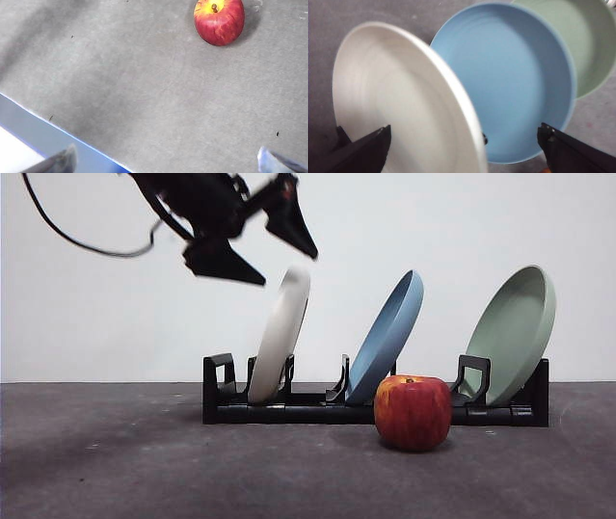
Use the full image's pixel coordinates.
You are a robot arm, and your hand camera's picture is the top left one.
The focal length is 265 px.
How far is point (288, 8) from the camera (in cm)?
39.4
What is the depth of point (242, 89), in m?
0.370
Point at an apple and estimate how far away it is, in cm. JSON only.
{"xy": [219, 16], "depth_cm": 34.8}
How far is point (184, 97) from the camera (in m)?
0.389
